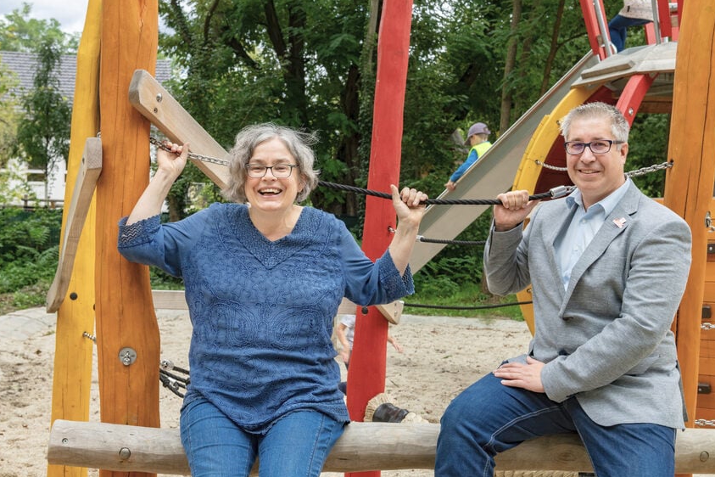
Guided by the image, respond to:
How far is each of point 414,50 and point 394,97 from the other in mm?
9400

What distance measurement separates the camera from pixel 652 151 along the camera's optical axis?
10.6 meters

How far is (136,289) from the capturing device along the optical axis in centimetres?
262

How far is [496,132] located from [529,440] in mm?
12584

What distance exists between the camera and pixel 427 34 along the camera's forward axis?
1269 centimetres

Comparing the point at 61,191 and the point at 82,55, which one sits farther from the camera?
the point at 61,191

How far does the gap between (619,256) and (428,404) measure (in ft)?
11.7

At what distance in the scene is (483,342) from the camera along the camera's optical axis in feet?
26.3

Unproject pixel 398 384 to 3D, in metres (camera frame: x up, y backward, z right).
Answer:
(-1.19, -6.20, 0.33)

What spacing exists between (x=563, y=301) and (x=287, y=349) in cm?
85

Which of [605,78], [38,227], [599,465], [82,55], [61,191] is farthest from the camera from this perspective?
[61,191]

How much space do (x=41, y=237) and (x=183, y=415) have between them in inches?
442

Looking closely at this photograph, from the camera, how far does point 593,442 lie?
225 centimetres

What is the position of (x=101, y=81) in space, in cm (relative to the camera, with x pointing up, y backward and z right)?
(53, -257, -87)

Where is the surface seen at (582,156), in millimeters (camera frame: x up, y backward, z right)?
(251, -2338, 691)

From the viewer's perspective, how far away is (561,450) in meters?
2.40

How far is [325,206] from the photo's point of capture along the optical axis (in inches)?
561

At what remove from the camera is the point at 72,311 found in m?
3.67

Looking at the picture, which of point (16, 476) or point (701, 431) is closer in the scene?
point (701, 431)

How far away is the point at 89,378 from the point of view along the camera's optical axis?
3.78 metres

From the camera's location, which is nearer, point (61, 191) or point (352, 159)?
point (352, 159)

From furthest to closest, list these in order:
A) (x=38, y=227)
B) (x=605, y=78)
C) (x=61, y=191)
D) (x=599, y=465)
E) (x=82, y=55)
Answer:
(x=61, y=191), (x=38, y=227), (x=605, y=78), (x=82, y=55), (x=599, y=465)

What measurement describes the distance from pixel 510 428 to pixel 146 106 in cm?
157
